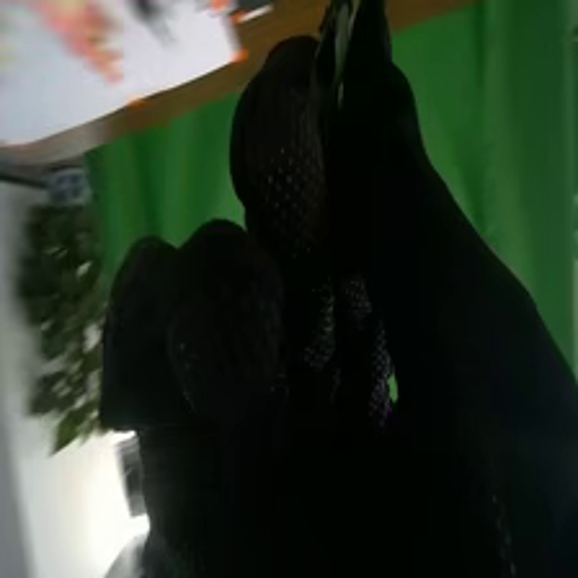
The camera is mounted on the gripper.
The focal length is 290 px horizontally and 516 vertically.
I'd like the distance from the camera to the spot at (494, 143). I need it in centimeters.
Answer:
113.9 centimeters.
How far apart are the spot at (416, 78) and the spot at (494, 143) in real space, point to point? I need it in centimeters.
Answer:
33.6 centimeters.
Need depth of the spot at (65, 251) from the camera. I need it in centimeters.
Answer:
263.7 centimeters.
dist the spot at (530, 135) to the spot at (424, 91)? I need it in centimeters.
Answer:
40.5 centimeters.
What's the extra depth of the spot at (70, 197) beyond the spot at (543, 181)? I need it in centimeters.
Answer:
152.7 centimeters.
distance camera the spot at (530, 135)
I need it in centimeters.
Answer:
110.7 centimeters.
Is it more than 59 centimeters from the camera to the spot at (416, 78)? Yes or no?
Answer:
Yes.
